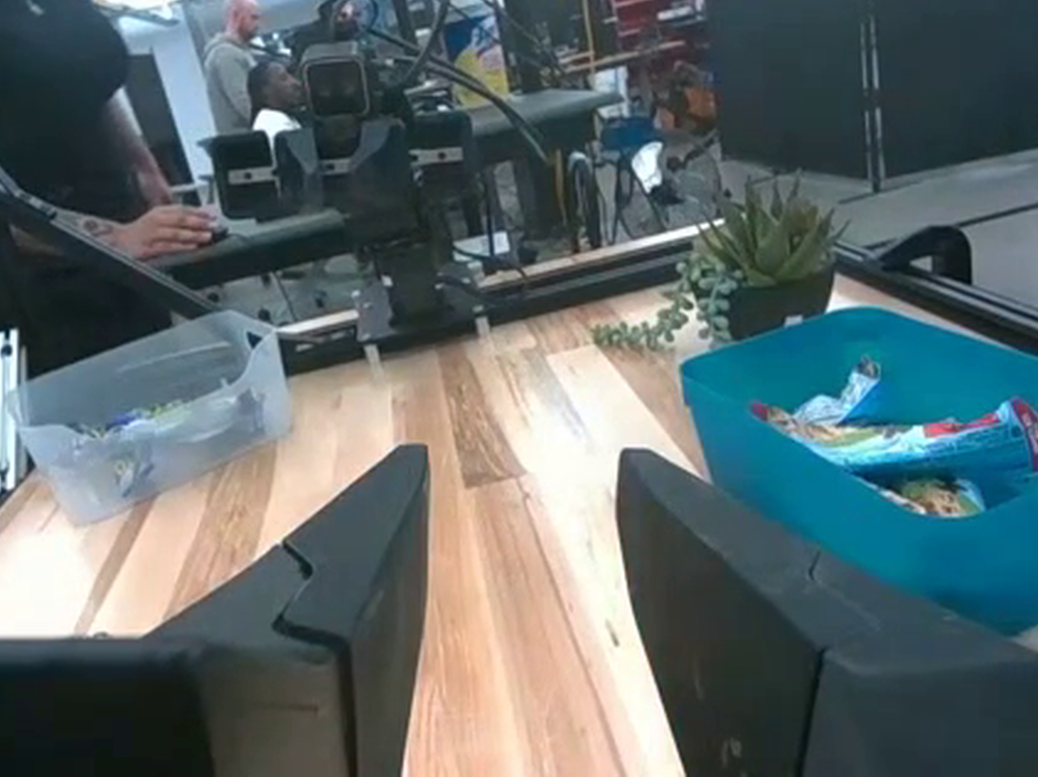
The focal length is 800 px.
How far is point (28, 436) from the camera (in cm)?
56.0
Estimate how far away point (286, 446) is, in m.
0.616
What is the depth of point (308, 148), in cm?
57.0
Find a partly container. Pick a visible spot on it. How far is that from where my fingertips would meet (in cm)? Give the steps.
Where the fingertips would meet: pixel (528, 476), depth ~ 10.9 cm
Partly container: pixel (205, 370), depth ~ 71.4 cm
Forward = object depth - fingertip depth = 71.4 - 10.9 = 60.5 cm
Right of the fingertips ~ -22.9 cm
Down from the fingertips ~ 0.8 cm
Total distance = sqrt(forward**2 + right**2 + down**2) = sqrt(60.5**2 + (-22.9)**2 + 0.8**2) = 64.7 cm
